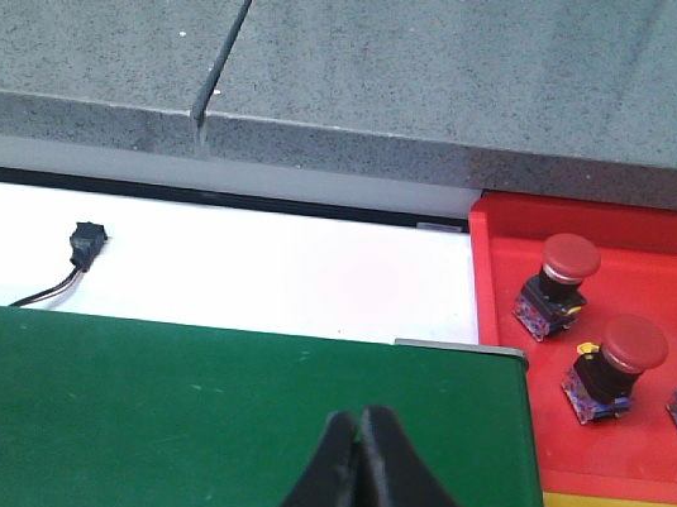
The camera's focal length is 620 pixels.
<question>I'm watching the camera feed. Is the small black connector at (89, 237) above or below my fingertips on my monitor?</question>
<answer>The small black connector at (89, 237) appears above the fingertips in the photo.</answer>
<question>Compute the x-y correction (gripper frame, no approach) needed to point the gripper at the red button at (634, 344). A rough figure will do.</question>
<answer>In the gripper frame, pointing the fingers straight at the red button at (634, 344) calls for a shift of 161 millimeters to the right and 86 millimeters down.</answer>
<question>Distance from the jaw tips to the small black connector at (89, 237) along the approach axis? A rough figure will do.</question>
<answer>Close to 366 millimeters.</answer>
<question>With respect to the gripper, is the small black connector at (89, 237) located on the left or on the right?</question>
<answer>For the small black connector at (89, 237), it's left.</answer>
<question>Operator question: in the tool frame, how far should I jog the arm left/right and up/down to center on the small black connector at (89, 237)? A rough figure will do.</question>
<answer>In the gripper's frame, pointing the fingers straight at the small black connector at (89, 237) calls for a shift of 205 millimeters to the left and 59 millimeters down.</answer>
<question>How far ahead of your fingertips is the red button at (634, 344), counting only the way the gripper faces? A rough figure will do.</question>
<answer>227 millimeters ahead.</answer>
